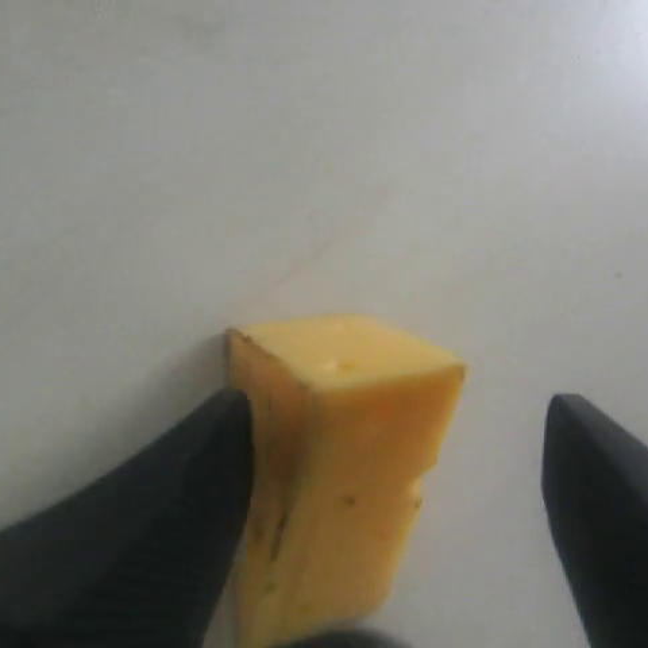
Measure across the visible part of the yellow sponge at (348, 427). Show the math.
Physical size: about 6.7 cm
Endpoints: (346, 316), (352, 619)
Size in the image = sqrt((352 - 346)^2 + (619 - 316)^2) = 303 px
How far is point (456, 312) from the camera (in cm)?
18.4
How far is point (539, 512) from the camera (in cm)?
18.8
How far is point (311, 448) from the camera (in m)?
0.116
